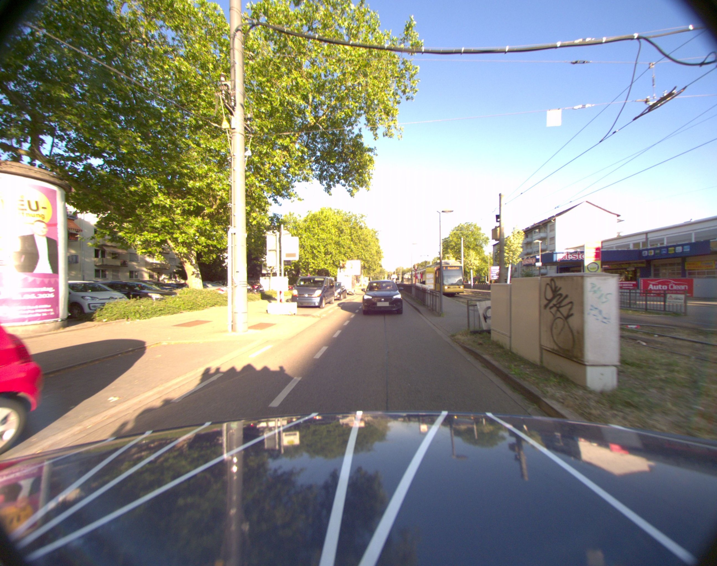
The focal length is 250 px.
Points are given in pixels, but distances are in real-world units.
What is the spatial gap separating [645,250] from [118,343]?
54353 millimetres

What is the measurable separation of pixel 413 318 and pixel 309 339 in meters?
5.27

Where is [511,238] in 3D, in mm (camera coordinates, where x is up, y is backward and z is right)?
(4735, -25090, 15058)

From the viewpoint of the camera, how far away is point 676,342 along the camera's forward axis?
6.26 meters

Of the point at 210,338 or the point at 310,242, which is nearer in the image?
the point at 210,338

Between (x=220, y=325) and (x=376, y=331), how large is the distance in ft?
18.5

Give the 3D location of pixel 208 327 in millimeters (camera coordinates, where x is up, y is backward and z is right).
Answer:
(-1440, -8711, -5223)

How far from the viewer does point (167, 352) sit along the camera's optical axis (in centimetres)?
590

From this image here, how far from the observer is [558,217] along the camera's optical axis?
54079mm

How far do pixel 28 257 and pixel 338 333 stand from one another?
7.92 m

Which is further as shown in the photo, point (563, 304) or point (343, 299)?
point (343, 299)

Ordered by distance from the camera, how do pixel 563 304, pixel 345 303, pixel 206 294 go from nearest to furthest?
pixel 563 304 < pixel 206 294 < pixel 345 303

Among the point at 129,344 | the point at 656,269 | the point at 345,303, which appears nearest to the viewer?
the point at 129,344

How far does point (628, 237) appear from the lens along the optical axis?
39652mm

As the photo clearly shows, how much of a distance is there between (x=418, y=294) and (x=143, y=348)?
13.9 metres

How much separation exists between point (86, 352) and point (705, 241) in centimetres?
5049

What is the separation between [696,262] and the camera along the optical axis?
30.7m

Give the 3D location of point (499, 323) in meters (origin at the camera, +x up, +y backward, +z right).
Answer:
(-0.77, -5.15, 2.86)

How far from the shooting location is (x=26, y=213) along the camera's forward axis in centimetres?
599

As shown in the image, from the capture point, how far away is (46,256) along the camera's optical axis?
20.8 ft

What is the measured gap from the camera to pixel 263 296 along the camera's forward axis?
1999 cm

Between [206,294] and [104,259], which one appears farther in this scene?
[104,259]

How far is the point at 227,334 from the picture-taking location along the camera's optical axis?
7390 millimetres
